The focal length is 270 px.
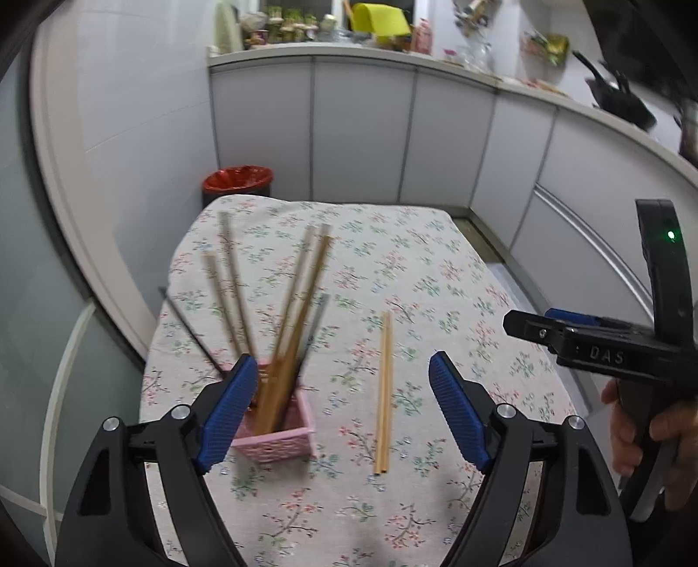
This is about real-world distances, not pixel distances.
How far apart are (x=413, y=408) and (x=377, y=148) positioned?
3.290 feet

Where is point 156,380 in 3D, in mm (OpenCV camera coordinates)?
(-250, 123, 280)

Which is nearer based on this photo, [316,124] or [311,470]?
[311,470]

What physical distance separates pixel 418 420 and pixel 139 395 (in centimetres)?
39.6

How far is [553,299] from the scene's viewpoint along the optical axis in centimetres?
72.6

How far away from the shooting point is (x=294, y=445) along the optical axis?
214mm

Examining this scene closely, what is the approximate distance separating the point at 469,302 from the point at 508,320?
1.004 feet

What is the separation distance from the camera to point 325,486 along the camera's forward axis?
0.222m

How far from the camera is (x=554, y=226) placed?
0.692 m

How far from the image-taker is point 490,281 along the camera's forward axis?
465 mm

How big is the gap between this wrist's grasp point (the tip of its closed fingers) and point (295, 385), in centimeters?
10.2

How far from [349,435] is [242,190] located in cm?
75.7

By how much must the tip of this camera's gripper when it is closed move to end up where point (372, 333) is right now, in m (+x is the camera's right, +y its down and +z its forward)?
(0.040, 0.029, 0.243)

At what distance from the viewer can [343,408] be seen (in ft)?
0.956

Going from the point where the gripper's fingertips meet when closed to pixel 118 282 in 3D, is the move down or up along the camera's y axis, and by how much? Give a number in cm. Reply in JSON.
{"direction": "up", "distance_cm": 4.2}

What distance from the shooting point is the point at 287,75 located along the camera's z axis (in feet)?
2.419

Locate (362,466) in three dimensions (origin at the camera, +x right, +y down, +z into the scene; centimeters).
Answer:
(2.0, 18.9, 24.0)

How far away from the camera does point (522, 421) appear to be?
2.46 inches

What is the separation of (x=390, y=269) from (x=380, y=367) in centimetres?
19.7

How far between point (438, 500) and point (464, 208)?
1316mm

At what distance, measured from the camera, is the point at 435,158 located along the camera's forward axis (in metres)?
1.037

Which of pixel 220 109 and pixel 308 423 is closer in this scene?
pixel 308 423

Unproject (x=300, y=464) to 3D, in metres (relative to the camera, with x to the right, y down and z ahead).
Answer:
(-0.046, 0.187, 0.238)

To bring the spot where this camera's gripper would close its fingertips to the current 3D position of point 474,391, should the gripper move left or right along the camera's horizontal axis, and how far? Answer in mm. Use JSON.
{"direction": "right", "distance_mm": 46}

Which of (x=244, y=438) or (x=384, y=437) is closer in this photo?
(x=244, y=438)

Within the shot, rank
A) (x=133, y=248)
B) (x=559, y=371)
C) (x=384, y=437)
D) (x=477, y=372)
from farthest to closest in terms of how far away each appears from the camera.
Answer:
(x=559, y=371), (x=133, y=248), (x=477, y=372), (x=384, y=437)

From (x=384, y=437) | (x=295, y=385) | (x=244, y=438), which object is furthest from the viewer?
(x=384, y=437)
